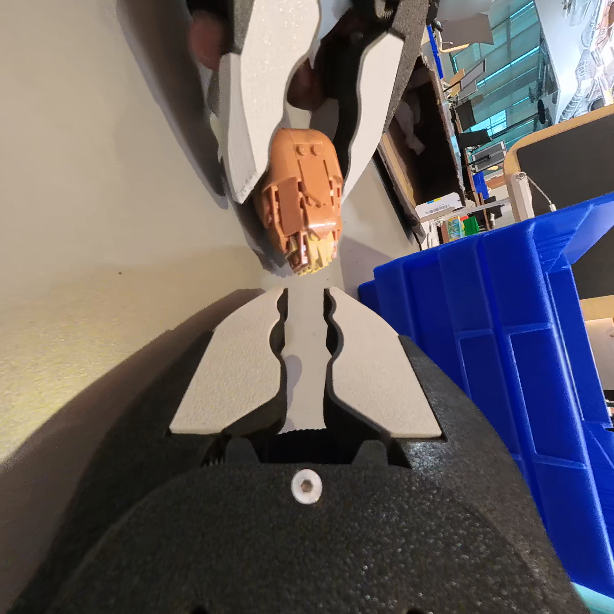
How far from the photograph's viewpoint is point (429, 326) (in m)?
0.197

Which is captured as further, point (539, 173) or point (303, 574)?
point (539, 173)

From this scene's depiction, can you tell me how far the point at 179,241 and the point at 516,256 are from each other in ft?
0.629

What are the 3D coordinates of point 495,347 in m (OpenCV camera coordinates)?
(0.119, 0.025, 0.163)

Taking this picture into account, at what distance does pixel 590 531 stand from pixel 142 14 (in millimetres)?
348

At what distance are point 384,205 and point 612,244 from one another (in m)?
0.393

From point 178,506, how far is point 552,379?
19.1 cm

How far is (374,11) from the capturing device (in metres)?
0.116

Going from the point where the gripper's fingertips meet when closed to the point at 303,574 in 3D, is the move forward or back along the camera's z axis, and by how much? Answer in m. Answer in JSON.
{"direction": "back", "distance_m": 0.105}

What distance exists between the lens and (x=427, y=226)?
0.529 m

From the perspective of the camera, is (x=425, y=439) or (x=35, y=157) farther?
(x=35, y=157)

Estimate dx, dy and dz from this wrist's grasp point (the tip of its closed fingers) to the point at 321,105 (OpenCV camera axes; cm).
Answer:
(1.0, -12.2, 2.3)

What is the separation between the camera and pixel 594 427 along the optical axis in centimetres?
31.5

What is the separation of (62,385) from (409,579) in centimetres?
10.3

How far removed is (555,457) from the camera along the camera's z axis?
0.144 meters

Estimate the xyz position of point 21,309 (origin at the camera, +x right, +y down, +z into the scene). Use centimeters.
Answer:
(-8.6, 0.1, 7.7)

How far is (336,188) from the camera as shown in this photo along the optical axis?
0.473 ft

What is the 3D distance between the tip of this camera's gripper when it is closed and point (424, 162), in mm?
522

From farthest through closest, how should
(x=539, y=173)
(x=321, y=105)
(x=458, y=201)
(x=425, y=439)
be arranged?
(x=539, y=173), (x=458, y=201), (x=321, y=105), (x=425, y=439)

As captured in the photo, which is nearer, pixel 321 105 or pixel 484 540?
pixel 484 540

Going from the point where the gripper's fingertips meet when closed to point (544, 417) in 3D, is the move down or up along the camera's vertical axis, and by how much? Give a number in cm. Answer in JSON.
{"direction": "down", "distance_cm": 7.2}

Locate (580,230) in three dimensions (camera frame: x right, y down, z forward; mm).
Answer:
(200, -56, 188)

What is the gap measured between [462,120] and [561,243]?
5.802 metres

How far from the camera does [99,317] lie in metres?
0.092

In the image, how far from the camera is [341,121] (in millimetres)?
148

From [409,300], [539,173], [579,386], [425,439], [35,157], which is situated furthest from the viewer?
[539,173]

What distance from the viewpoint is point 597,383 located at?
1.080 feet
